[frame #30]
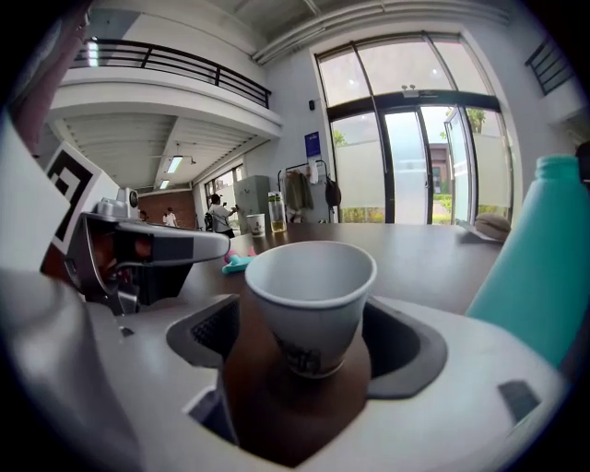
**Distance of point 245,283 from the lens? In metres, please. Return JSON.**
{"result_m": 0.2}

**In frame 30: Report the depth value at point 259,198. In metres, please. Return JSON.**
{"result_m": 2.9}

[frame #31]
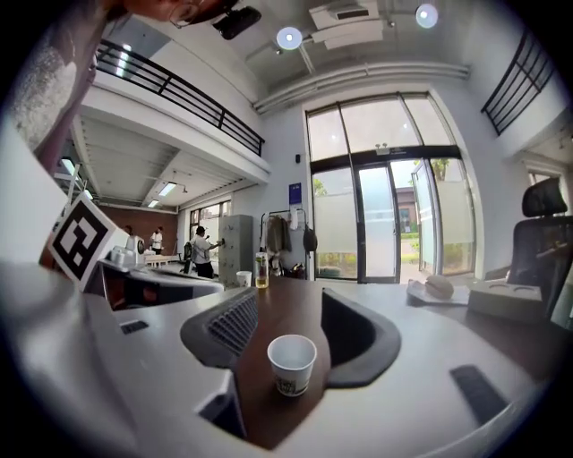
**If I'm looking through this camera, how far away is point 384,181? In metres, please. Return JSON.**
{"result_m": 2.2}

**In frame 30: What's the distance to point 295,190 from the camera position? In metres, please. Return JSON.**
{"result_m": 2.3}

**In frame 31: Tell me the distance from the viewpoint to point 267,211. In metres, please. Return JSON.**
{"result_m": 3.1}

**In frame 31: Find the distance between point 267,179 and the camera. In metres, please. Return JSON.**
{"result_m": 3.2}

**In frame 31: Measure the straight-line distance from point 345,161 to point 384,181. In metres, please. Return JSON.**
{"result_m": 0.9}

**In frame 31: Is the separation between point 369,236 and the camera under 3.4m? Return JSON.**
{"result": true}

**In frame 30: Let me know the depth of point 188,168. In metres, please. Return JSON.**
{"result_m": 3.8}

